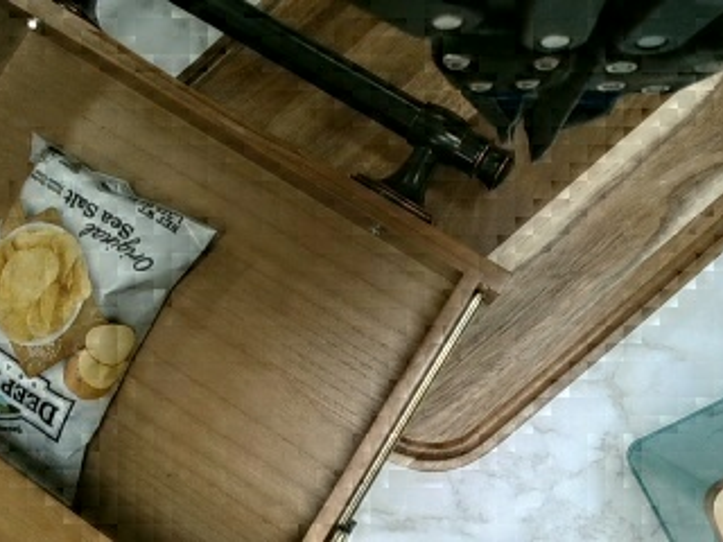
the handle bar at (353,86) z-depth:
0.38 meters
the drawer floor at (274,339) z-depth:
0.43 meters
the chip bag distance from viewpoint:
0.41 meters
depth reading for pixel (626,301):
0.42 meters
